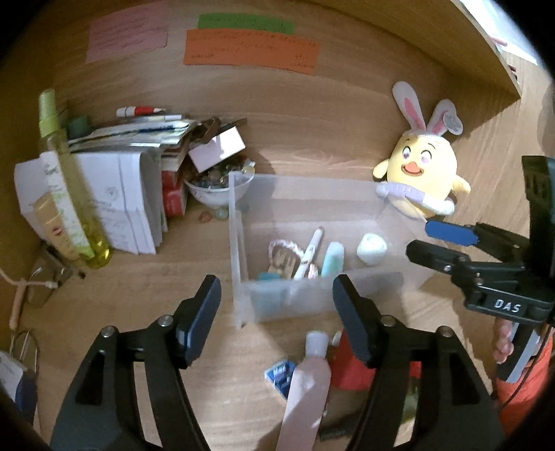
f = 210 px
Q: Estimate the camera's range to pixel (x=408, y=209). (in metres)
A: Somewhere near 0.274 metres.
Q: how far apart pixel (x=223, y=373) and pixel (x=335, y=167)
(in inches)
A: roughly 15.7 inches
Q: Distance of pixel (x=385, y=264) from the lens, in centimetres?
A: That's 27.4 centimetres.
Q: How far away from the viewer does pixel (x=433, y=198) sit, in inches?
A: Pixel (x=433, y=198) sits about 11.6 inches away.
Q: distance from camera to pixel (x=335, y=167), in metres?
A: Maybe 0.416 metres.
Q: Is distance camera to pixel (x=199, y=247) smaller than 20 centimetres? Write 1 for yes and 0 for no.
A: 0
